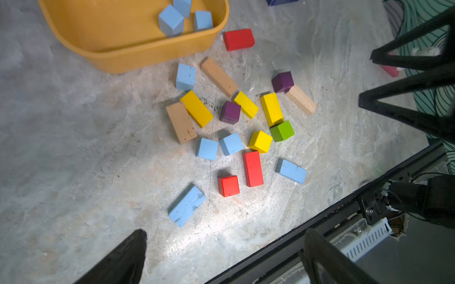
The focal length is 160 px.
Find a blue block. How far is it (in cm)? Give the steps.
Location: (193, 199)
Opposite edges: (180, 200), (194, 212)
Apparent span = sqrt((194 - 180)^2 + (212 - 200)^2) = 18 px
Real span: about 2.9 cm
Distance = focal length * real span / apparent span = 160 * 2.9 / 18 = 25.8 cm
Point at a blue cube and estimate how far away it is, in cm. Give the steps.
Location: (171, 19)
Opposite edges: (162, 31), (180, 14)
Apparent span = sqrt((180 - 162)^2 + (31 - 14)^2) = 25 px
Real span: about 4.2 cm
Distance = focal length * real span / apparent span = 160 * 4.2 / 25 = 26.9 cm
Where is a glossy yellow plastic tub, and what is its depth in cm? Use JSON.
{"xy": [109, 31], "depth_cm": 26.4}
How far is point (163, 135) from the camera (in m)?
0.28
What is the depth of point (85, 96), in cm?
24.9
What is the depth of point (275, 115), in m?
0.33
